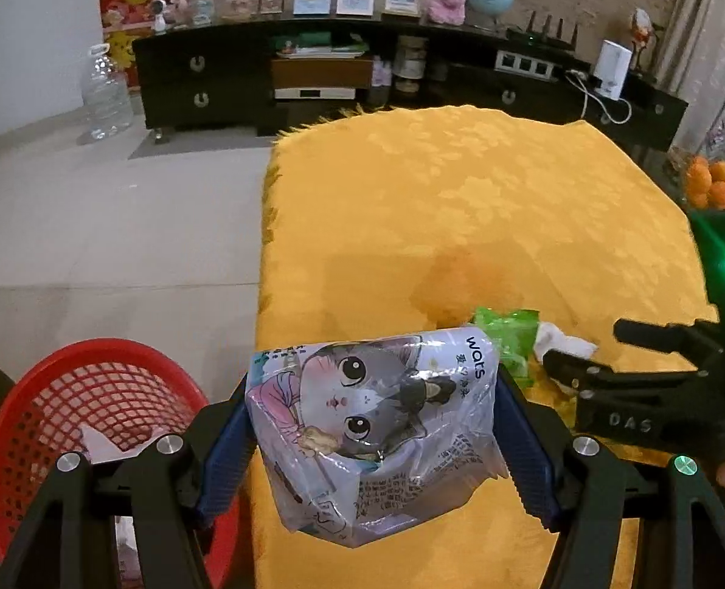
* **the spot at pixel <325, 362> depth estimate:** 95 mm
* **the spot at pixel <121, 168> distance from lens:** 1082 mm
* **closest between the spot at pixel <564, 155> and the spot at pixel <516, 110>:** the spot at pixel <564, 155>
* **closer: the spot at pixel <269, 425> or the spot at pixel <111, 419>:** the spot at pixel <269, 425>
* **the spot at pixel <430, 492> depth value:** 89 mm
